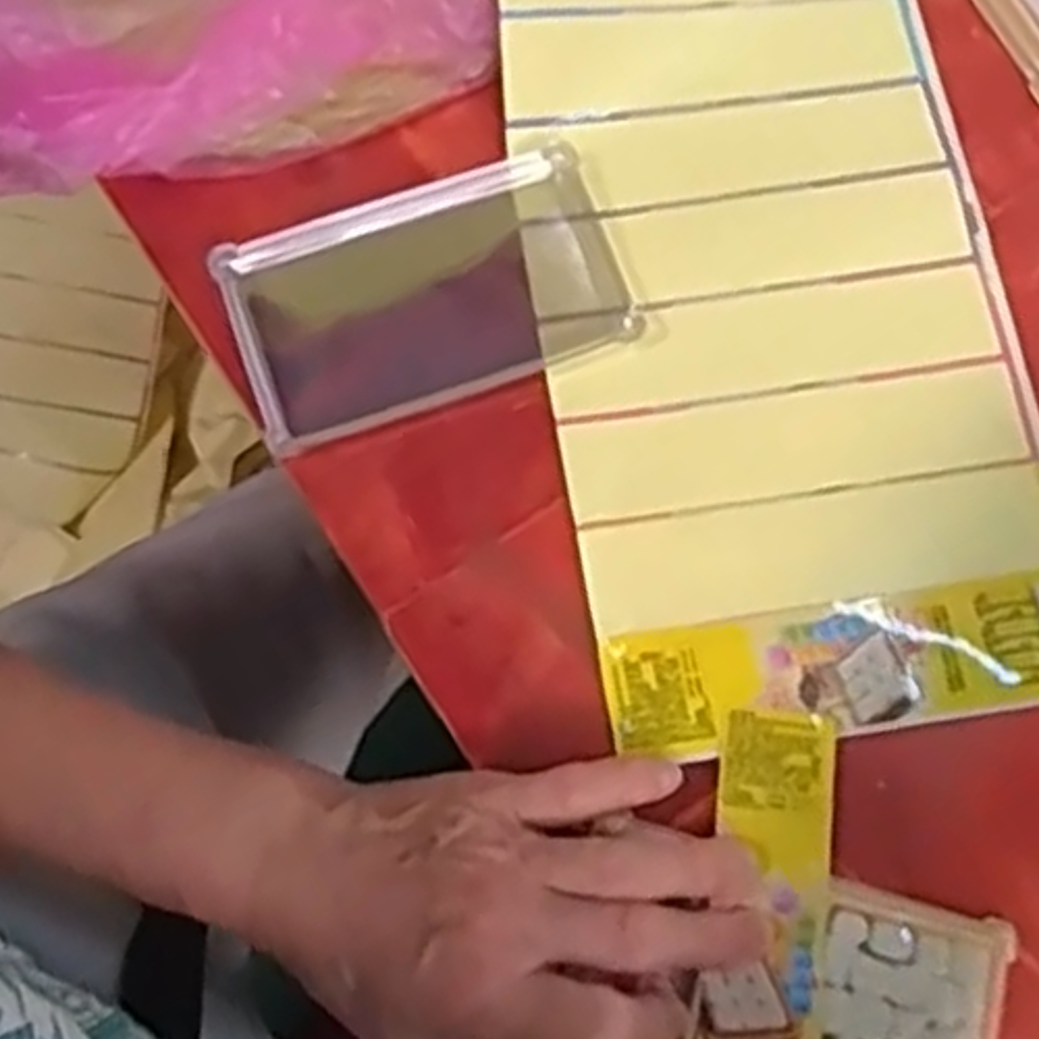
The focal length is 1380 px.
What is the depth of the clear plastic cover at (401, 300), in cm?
51.1
